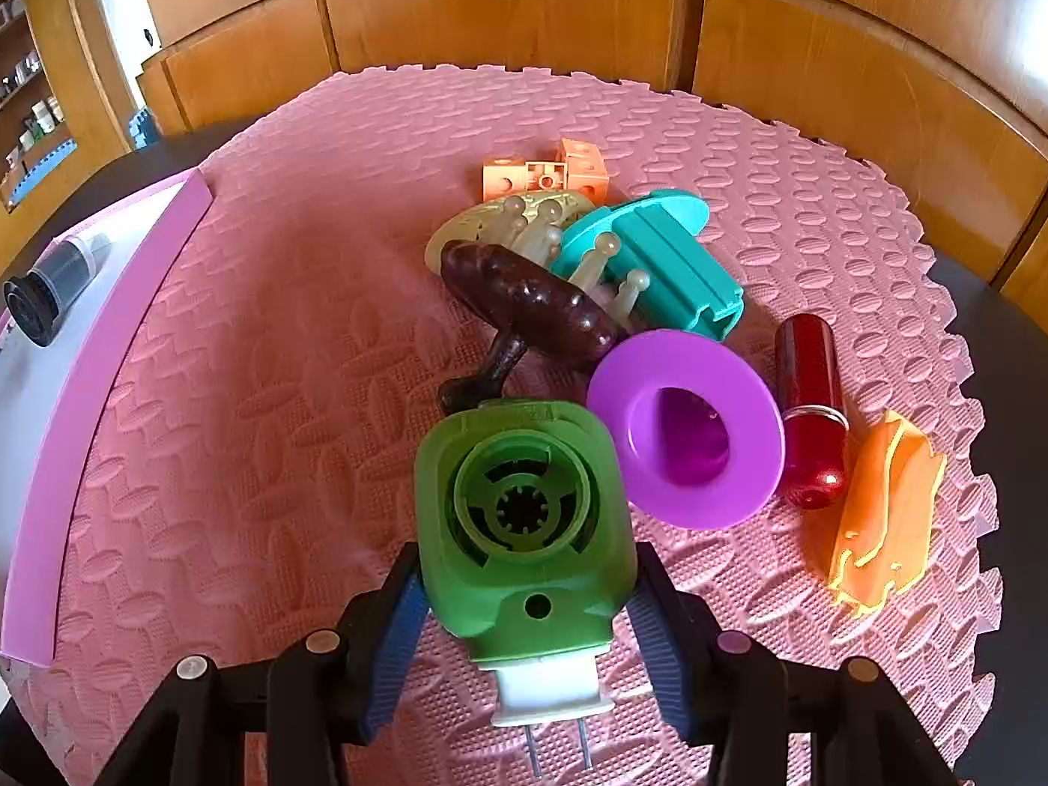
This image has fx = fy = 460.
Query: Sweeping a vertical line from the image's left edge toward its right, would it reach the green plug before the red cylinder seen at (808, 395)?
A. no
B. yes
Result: B
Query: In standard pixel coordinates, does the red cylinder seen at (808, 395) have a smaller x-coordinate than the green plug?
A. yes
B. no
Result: B
